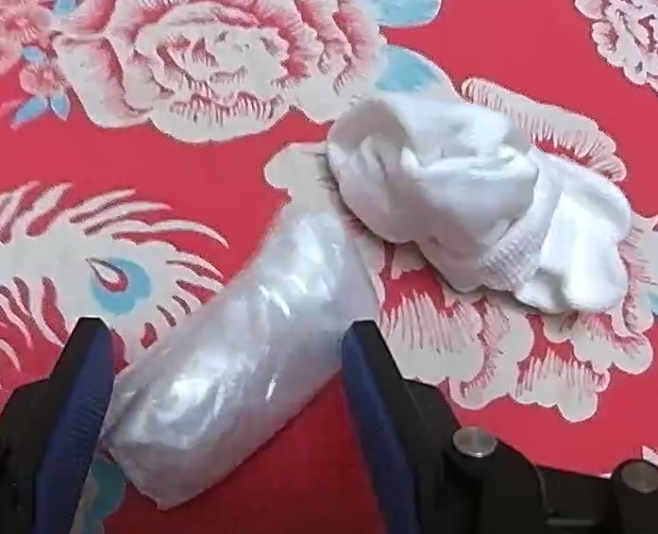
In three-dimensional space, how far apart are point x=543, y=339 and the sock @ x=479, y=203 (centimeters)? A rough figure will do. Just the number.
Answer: 6
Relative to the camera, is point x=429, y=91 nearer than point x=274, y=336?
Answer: no
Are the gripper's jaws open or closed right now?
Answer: Open
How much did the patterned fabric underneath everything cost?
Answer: Can't tell from the photo
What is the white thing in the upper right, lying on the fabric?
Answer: A bunched-up white sock
